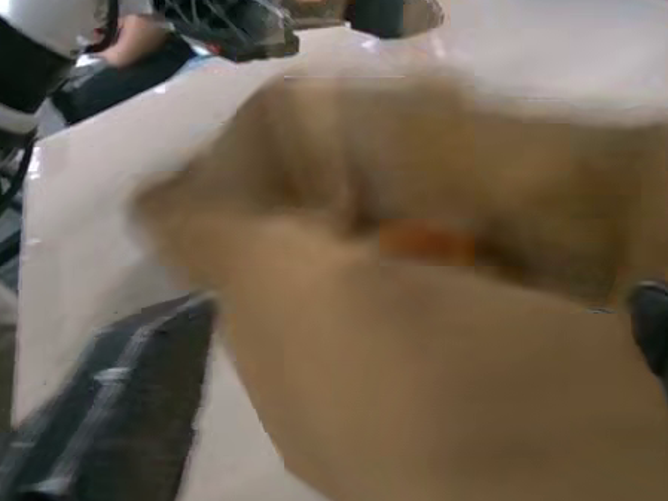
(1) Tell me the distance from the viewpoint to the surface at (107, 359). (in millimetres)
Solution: approx. 73mm
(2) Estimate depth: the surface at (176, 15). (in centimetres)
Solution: approx. 29.1cm
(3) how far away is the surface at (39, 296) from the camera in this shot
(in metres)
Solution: approx. 0.414m
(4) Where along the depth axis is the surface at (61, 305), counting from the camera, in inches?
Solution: approx. 15.7in
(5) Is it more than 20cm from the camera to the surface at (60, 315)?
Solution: yes
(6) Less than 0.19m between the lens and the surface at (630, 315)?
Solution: yes
